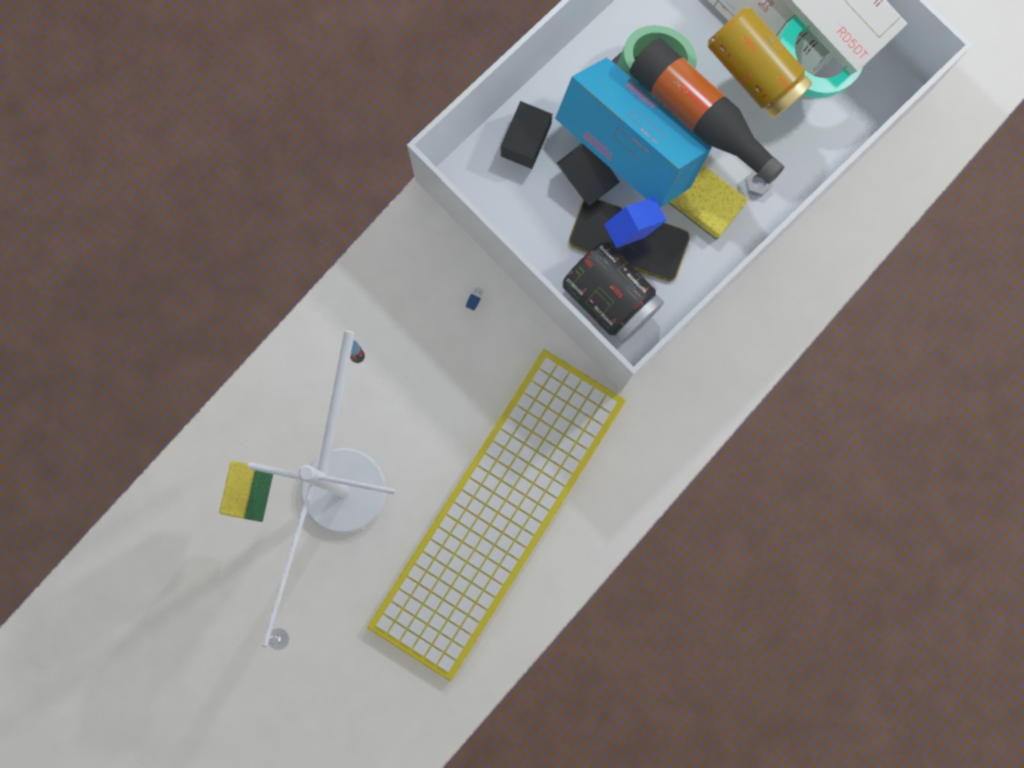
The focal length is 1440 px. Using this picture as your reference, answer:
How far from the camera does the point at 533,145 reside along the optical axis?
1915 millimetres

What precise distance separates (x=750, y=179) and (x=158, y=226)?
116.5 centimetres

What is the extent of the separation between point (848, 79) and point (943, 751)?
124.4 centimetres

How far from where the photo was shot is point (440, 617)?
1871 millimetres

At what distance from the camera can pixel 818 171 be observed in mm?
1963

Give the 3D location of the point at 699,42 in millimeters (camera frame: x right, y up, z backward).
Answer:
(258, 470, -1985)

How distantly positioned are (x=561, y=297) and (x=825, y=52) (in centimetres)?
49.6

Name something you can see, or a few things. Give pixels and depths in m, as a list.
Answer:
- sponge (245, 492): 1.718 m
- phone (640, 253): 1.939 m

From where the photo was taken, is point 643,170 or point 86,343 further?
point 86,343

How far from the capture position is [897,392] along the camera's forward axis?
101.24 inches

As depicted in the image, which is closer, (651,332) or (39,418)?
(651,332)

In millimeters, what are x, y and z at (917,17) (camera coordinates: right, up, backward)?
(522, 471, -1856)

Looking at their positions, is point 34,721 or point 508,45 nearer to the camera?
point 34,721

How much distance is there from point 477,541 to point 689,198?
21.09 inches

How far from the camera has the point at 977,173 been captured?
103.26 inches

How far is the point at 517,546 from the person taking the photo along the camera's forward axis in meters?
1.88

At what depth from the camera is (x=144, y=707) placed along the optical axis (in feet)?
6.14

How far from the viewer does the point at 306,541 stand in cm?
190.0
